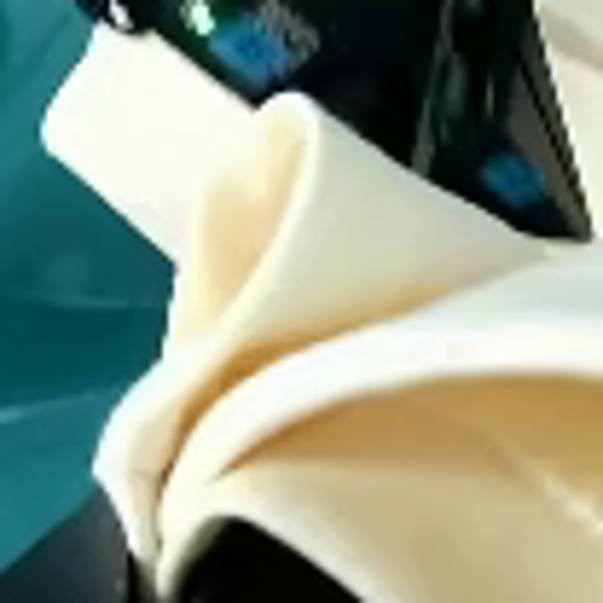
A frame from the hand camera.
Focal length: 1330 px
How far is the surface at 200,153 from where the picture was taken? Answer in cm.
55.2 cm

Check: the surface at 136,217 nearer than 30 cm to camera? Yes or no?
no

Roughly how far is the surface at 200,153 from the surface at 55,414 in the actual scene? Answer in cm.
13.3 cm

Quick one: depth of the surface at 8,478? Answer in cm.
59.6 cm

